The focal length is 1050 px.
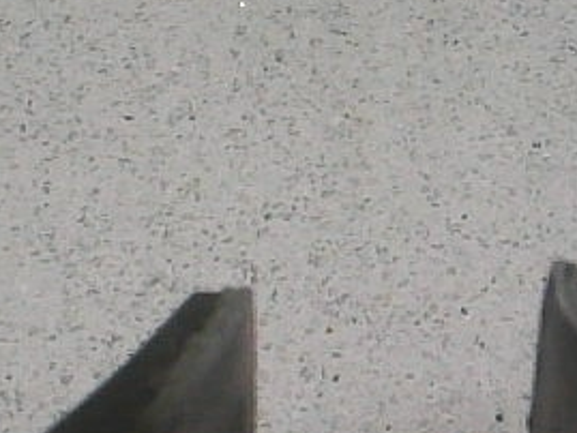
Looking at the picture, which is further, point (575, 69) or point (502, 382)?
point (575, 69)

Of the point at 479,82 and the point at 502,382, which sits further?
the point at 479,82

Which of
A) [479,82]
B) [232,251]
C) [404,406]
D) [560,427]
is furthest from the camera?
[479,82]

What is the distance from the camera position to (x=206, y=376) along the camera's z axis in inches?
3.91

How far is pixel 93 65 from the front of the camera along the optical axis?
36.8 centimetres

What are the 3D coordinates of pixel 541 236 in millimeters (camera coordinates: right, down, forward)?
(80, 7, 329)

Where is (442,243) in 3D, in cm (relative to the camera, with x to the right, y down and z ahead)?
(4.8, 0.9, 33.0)

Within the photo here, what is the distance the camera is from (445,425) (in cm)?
30.2

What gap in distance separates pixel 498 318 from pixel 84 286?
0.12 metres

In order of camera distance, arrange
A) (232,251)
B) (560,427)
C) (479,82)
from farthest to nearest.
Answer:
(479,82)
(232,251)
(560,427)

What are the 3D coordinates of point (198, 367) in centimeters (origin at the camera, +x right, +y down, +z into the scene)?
(-0.8, 1.4, 9.9)

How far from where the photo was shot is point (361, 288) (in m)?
0.32

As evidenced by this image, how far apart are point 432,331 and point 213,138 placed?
0.319 ft

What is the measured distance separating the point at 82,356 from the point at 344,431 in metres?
0.08

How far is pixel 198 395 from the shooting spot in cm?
9.6

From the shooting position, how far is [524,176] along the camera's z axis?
340 millimetres

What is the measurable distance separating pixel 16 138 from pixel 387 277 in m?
0.13

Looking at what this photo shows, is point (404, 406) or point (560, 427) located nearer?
point (560, 427)

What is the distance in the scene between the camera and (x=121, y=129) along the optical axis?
35.5cm

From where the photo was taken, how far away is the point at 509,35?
36.9cm

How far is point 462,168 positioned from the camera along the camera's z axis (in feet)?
1.12

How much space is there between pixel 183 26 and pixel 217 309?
275 millimetres
